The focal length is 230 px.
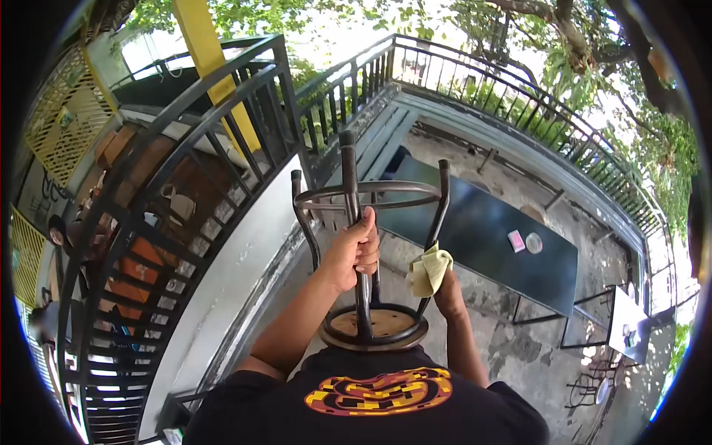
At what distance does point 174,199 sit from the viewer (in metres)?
1.132

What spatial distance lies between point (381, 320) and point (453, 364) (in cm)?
21.4

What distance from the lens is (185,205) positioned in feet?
3.410

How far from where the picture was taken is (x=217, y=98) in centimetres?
59.9

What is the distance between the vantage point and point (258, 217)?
0.955 meters

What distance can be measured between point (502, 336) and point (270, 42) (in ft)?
6.924

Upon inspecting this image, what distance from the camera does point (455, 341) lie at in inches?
16.94

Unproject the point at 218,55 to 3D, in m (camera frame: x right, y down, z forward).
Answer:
(-0.423, -0.521, 0.447)

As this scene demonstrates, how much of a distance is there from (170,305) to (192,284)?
6.15 inches

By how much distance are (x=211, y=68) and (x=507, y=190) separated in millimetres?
2357

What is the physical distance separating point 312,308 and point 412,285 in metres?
0.230

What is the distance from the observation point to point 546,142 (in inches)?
59.45

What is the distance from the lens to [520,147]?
1661mm

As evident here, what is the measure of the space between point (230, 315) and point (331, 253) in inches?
42.73

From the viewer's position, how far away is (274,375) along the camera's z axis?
31.7 centimetres

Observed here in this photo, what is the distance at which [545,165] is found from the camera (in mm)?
1584

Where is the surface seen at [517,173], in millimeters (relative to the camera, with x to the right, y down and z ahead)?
(1704, -564, 1940)

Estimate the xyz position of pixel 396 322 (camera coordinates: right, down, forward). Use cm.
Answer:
(9.4, 22.8, 50.6)
